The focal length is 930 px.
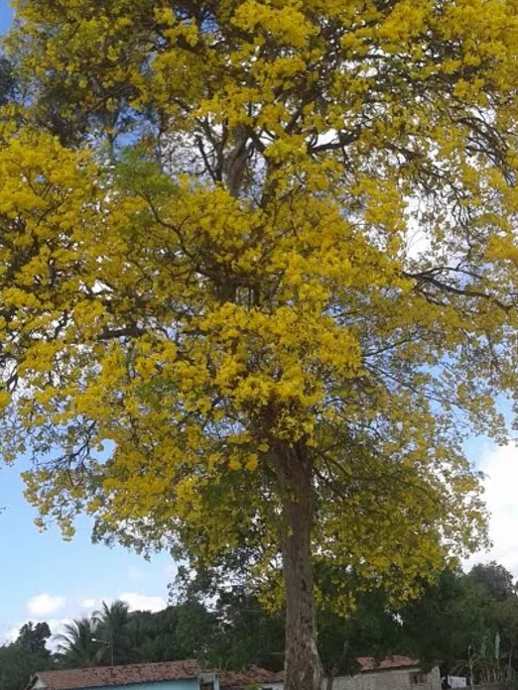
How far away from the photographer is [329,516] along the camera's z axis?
1464cm

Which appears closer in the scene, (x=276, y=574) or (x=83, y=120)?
(x=83, y=120)

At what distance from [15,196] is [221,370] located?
274cm

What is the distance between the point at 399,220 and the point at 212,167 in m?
4.18

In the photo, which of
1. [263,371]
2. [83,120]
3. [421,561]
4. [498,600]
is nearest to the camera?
[263,371]

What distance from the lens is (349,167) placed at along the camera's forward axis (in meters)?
11.9

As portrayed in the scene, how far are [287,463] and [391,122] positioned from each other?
4.51 meters

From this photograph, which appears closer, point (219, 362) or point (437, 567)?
point (219, 362)

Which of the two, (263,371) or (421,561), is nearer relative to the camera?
(263,371)

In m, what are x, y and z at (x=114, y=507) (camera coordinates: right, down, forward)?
(-1.71, 1.92, 11.11)

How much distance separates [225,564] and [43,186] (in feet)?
63.1

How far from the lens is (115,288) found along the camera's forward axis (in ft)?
34.2

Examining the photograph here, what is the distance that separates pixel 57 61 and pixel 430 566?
1023 cm

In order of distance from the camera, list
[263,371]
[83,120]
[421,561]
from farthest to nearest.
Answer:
[421,561] → [83,120] → [263,371]

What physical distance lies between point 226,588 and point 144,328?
22.8 metres

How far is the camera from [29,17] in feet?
36.5

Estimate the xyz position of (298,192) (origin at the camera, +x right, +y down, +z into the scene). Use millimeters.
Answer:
(458, -1774, 10850)

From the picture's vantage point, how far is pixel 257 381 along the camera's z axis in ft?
29.7

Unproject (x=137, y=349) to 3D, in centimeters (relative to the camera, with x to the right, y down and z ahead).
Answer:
(-131, 5, 1010)

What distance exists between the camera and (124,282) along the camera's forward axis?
10.4 metres

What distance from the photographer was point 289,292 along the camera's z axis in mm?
9967

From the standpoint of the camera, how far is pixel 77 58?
1091 cm

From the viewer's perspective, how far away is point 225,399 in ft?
34.1
